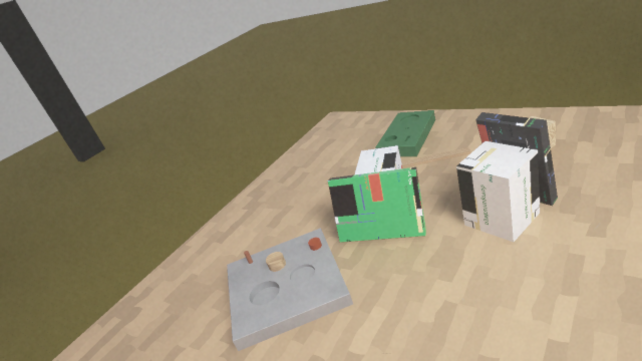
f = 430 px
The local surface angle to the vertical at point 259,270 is 90 deg.
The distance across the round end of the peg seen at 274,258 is 2.2 cm.
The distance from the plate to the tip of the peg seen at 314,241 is 0.8 cm.
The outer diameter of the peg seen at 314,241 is 1.5 cm.
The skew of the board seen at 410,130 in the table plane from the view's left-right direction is 64 deg.
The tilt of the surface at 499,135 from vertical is 11 deg.
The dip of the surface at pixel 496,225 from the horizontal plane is 90 deg.
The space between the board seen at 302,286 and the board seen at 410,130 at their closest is 19.7 cm.
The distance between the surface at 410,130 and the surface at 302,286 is 34.4 cm.
